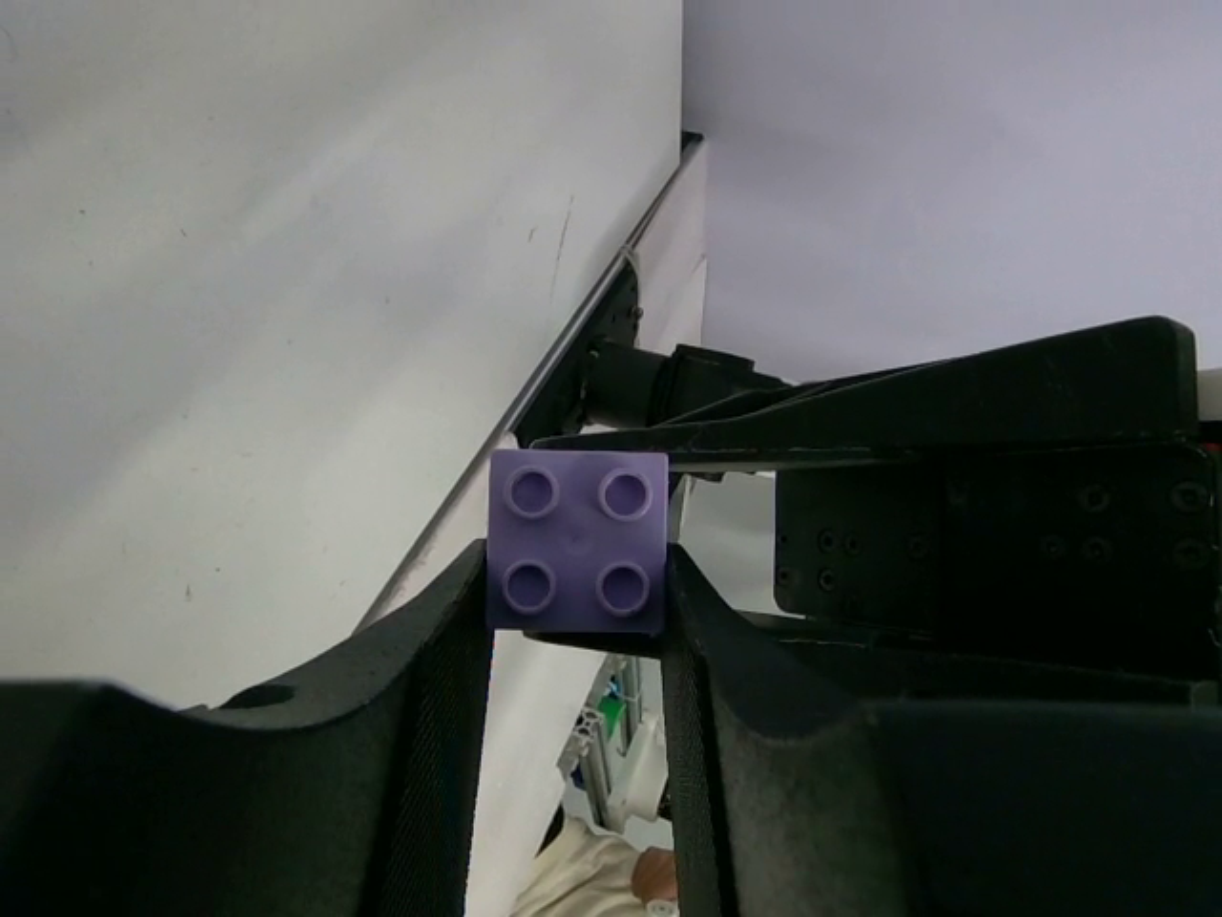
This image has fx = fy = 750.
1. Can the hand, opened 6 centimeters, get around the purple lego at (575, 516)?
Yes
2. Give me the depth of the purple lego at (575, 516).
Maybe 13.1 centimeters.
